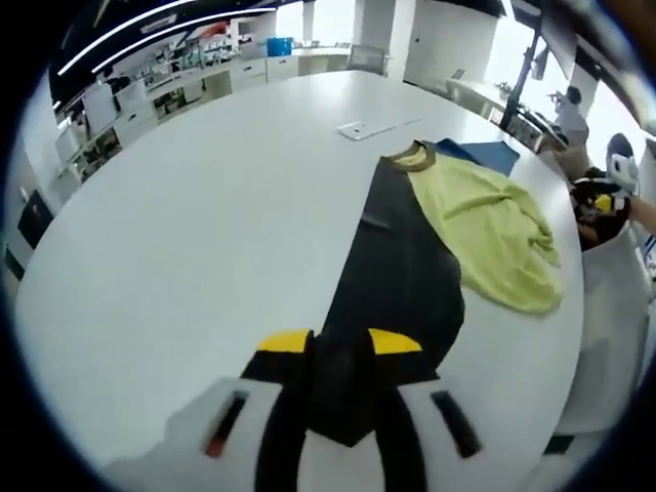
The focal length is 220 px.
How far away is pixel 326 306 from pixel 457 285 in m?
0.140

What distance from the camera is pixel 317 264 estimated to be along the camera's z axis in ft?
0.715

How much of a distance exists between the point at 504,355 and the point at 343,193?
11.39 inches

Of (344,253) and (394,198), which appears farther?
(394,198)

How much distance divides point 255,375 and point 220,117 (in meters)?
0.619

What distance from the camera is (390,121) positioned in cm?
45.4

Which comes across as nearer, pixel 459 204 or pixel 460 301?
pixel 460 301

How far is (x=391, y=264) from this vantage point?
0.219 m

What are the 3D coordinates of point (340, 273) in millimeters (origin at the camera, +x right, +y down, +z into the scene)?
(3, 33, 214)

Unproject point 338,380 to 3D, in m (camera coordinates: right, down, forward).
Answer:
(0.001, 0.116, 0.151)

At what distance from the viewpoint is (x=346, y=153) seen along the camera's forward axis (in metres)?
0.347

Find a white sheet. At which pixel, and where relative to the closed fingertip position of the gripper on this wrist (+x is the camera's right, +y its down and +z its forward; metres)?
(363, 129), offset (0.057, -0.279, 0.283)

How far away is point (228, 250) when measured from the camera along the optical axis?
8.63 inches

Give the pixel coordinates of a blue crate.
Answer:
(279, 47)

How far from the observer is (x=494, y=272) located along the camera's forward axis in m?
0.217

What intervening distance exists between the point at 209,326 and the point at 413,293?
0.202 m

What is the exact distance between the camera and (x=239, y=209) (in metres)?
0.256

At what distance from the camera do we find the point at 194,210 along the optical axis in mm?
252

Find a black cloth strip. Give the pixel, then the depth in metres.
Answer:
(396, 257), 0.224 metres

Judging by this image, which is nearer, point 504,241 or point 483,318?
point 483,318
